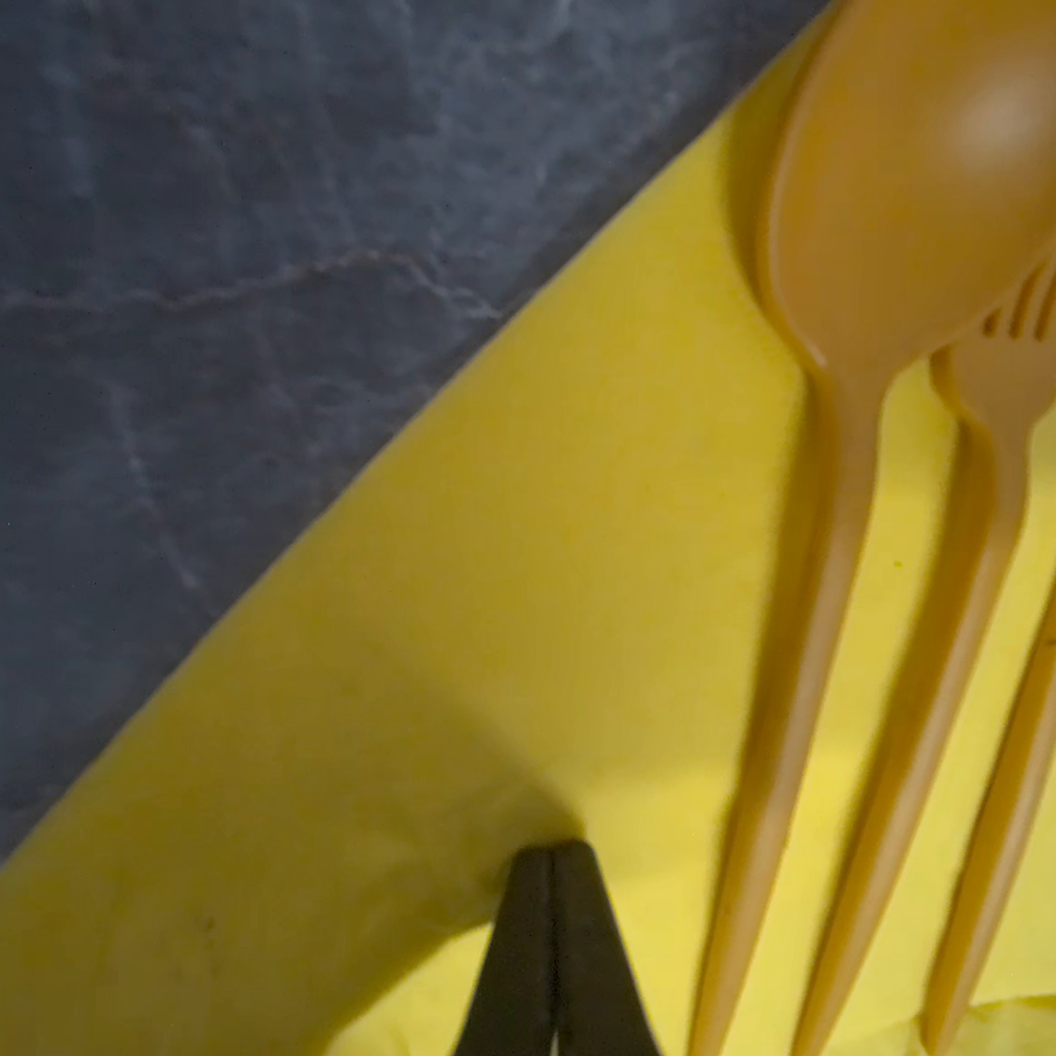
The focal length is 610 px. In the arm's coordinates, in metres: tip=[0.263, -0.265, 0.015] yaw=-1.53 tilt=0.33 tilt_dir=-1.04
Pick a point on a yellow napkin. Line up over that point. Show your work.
Yellow napkin: at (478, 678)
Where the gripper would land: (532, 880)
Gap right in the image ~ -0.008 m
Gap up in the image ~ 0.035 m
Image right, in the arm's axes = (cos(yaw), sin(yaw)) = (cos(-1.53), sin(-1.53)) = (0.041, -0.999)
Image up, in the arm's axes = (-sin(yaw), cos(yaw)) = (0.999, 0.041)
Move = gap right * image right + gap up * image up = -0.008 * (0.041, -0.999) + 0.035 * (0.999, 0.041) = (0.035, 0.009) m
New position = tip + move = (0.263, -0.265) + (0.035, 0.009) = (0.298, -0.256) m
Distance to move = sqrt(0.035**2 + 0.009**2) = 0.036 m
Lined up before the move (within 0.02 m)? 0.036 >= 0.02, so no
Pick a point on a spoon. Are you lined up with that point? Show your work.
Spoon: at (950, 126)
Where the gripper would land: (532, 880)
Gap right in the image ~ 0.047 m
Gap up in the image ~ 0.097 m
Image right, in the arm's axes = (cos(yaw), sin(yaw)) = (cos(-1.53), sin(-1.53)) = (0.041, -0.999)
Image up, in the arm's axes = (-sin(yaw), cos(yaw)) = (0.999, 0.041)
Move = gap right * image right + gap up * image up = 0.047 * (0.041, -0.999) + 0.097 * (0.999, 0.041) = (0.099, -0.043) m
New position = tip + move = (0.263, -0.265) + (0.099, -0.043) = (0.362, -0.308) m
Distance to move = sqrt(0.099**2 + (-0.043)**2) = 0.108 m
Lined up (within 0.02 m)? 0.108 >= 0.02, so no
